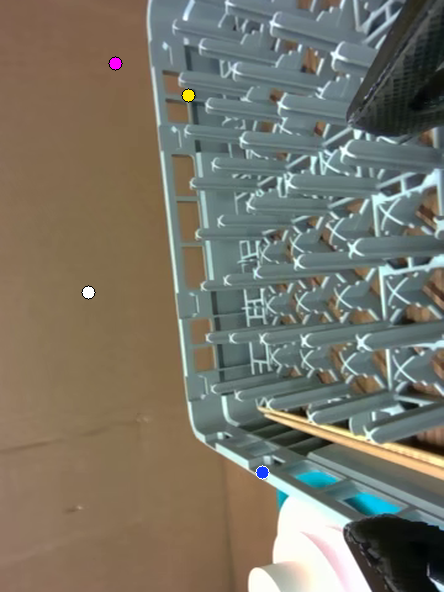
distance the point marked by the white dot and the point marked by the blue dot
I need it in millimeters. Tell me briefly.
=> Close to 357 mm.
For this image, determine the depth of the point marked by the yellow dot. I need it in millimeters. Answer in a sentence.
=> The depth is 471 mm.
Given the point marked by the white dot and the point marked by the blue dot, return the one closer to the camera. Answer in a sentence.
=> That's the point marked by the blue dot.
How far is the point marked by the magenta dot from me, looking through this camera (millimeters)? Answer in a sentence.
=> The depth is 597 mm.
